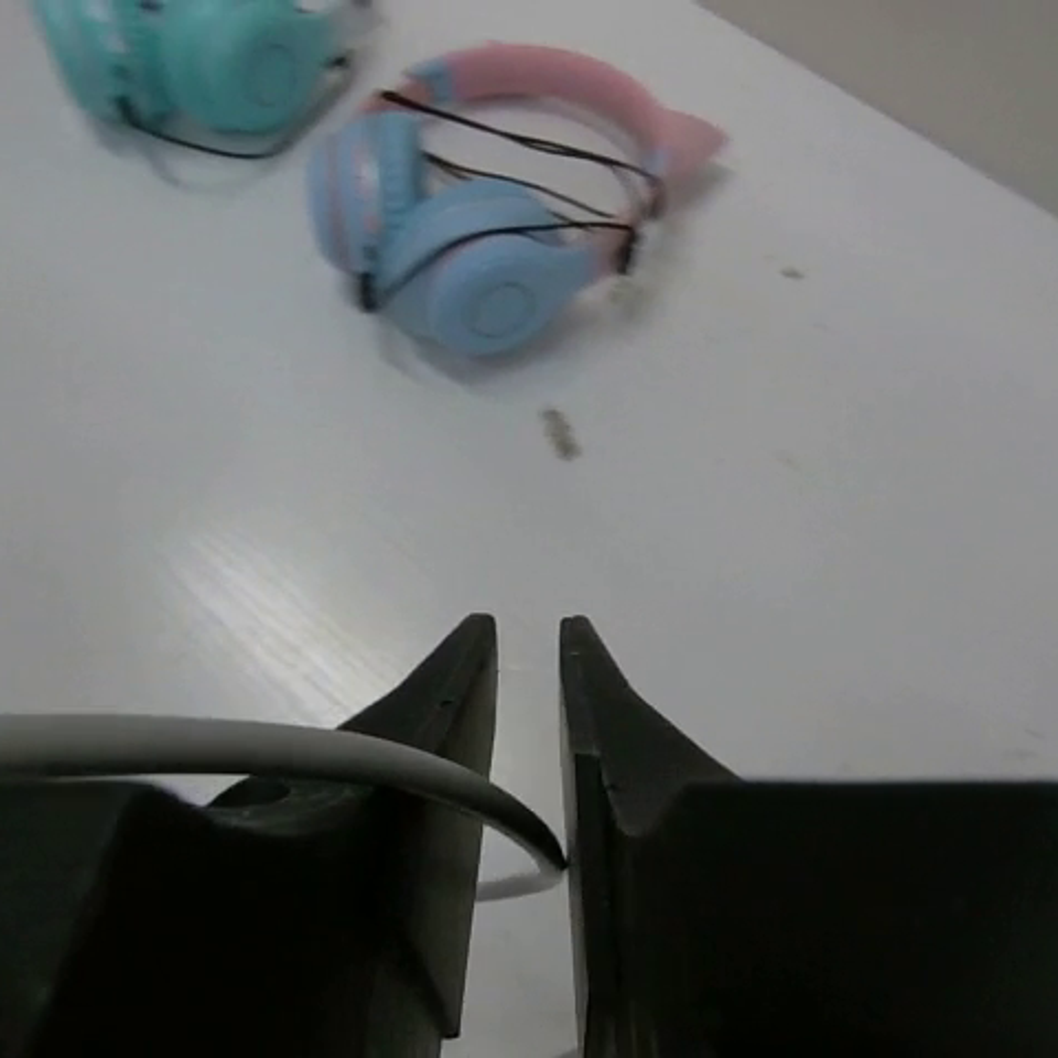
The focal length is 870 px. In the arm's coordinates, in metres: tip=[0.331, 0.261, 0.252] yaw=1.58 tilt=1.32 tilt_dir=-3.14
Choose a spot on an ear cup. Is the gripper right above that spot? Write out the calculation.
Ear cup: pixel (243, 65)
Spot straight below the gripper: (536, 812)
Offset right in the image ≈ -0.162 m
Offset up in the image ≈ 0.372 m
Image right, in the arm's axes = (cos(yaw), sin(yaw)) = (cos(1.58), sin(1.58)) = (-0.009, 1.000)
Image up, in the arm's axes = (-sin(yaw), cos(yaw)) = (-1.000, -0.009)
Move = offset right × image right + offset up × image up = -0.162 × (-0.009, 1.000) + 0.372 × (-1.000, -0.009) = (-0.371, -0.165) m
Goal = tip + move = (0.331, 0.261) + (-0.371, -0.165) = (-0.040, 0.096) m
Distance to move = √((-0.371)² + (-0.165)²) = 0.406 m
Lined up (within 0.02 m)? 0.406 ≥ 0.02, so no
